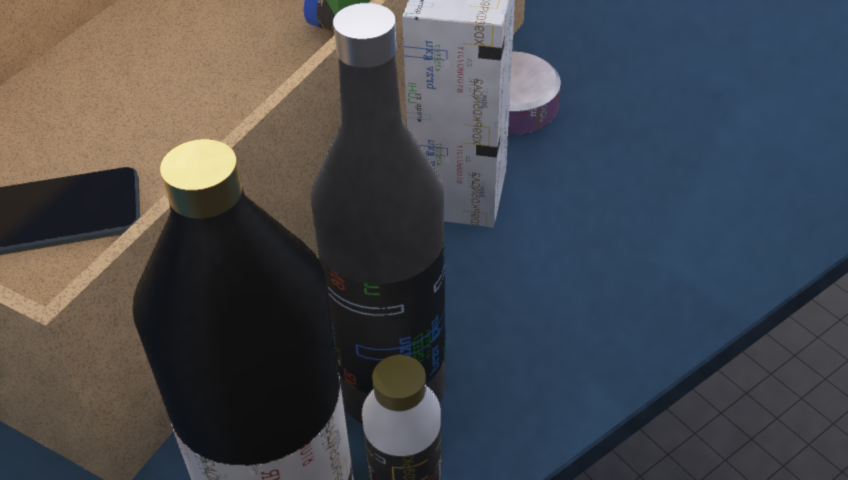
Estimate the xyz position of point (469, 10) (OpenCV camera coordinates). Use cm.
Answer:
(3.1, -15.6, 67.9)

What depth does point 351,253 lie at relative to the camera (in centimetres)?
55.3

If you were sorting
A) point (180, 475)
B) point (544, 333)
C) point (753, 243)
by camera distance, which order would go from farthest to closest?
point (753, 243) → point (544, 333) → point (180, 475)

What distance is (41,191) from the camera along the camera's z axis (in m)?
0.831

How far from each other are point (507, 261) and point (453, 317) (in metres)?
0.071

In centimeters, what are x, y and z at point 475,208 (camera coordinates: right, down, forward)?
(4.1, -2.5, 79.4)

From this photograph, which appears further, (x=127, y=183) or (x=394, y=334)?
(x=127, y=183)

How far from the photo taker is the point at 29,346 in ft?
1.835

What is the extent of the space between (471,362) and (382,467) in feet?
0.453

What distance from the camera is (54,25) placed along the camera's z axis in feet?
3.212

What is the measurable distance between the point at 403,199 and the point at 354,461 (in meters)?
0.211

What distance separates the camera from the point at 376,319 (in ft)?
1.936

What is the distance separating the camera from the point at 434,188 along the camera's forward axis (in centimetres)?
55.4

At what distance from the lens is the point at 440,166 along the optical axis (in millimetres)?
769

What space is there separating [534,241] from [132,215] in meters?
0.325

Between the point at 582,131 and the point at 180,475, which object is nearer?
the point at 180,475

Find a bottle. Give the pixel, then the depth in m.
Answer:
[402, 423], 0.569 m

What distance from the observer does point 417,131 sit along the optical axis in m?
0.748
